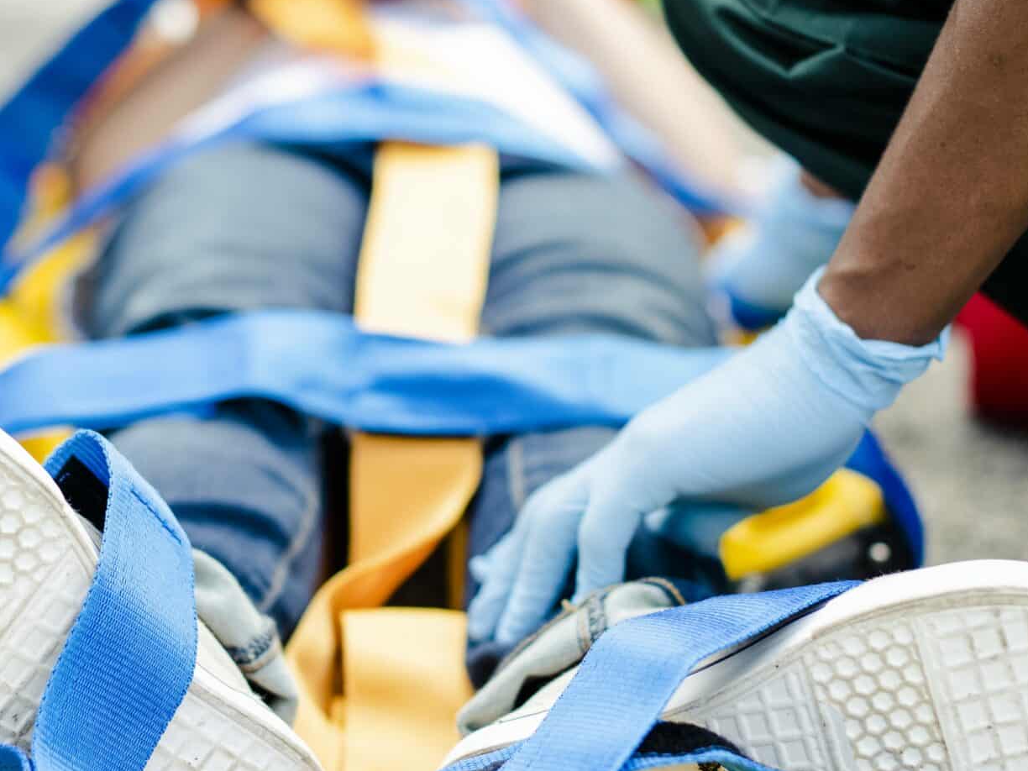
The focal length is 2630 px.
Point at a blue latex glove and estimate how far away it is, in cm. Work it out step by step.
Pixel: (698, 458)
Edge pixels: (469, 604), (942, 333)
Span in the image = √((942 - 469)² + (604 - 333)²) = 545 px
Actual span ≈ 24.3 cm
Depth = focal length × actual span / span in the image = 2630 × 24.3 / 545 = 117.3 cm
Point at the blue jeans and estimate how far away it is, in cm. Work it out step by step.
Pixel: (312, 264)
Edge pixels: (115, 437), (700, 256)
Span in the image = √((700 - 115)² + (437 - 256)²) = 612 px
Actual span ≈ 32.6 cm
Depth = focal length × actual span / span in the image = 2630 × 32.6 / 612 = 140.1 cm
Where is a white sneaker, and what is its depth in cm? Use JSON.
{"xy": [861, 722], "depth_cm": 106.9}
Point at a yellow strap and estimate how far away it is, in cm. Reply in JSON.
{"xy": [390, 471], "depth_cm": 129.7}
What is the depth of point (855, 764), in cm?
107.2
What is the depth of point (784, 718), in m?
1.077
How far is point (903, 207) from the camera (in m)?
1.093
